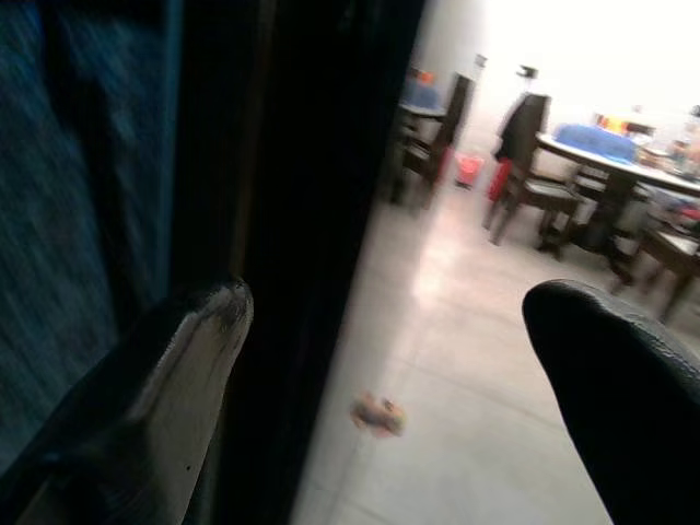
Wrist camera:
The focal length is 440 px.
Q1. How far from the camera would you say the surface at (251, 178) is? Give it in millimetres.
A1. Approximately 137 millimetres.

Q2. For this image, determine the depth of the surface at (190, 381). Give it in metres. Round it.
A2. Approximately 0.07 metres.

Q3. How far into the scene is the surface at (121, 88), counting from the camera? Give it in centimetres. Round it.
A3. Approximately 14 centimetres.

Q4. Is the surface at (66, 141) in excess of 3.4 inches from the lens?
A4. Yes.

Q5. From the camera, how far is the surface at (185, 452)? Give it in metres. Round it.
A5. Approximately 0.07 metres.

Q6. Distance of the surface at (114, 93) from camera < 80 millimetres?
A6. No.

